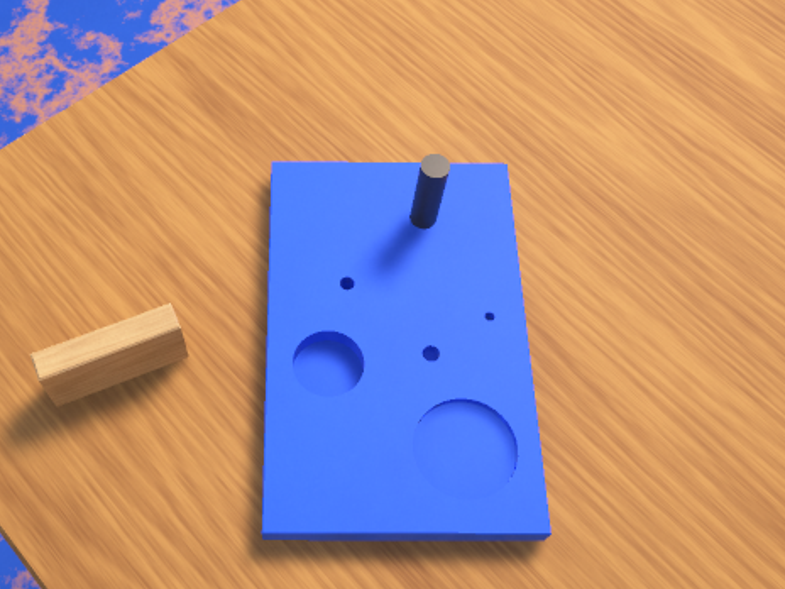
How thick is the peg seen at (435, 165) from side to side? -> Roughly 1.2cm
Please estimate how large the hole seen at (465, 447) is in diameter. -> Roughly 4.2cm
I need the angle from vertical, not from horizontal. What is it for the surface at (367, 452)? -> Roughly 90°
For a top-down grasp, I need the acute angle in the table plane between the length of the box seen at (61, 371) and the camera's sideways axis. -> Roughly 26°
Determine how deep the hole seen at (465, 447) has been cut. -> Roughly 0.4cm
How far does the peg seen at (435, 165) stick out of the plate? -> Roughly 3.8cm
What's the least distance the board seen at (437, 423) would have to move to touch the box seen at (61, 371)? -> Roughly 3.3cm
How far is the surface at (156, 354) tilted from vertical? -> Roughly 0°
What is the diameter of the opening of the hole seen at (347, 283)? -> Roughly 0.6cm
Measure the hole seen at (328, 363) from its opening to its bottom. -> Roughly 0.9cm
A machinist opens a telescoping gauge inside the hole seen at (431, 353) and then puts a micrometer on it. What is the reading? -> Roughly 0.7cm
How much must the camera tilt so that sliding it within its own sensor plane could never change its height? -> Roughly 29°
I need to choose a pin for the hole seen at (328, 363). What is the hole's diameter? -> Roughly 3.0cm
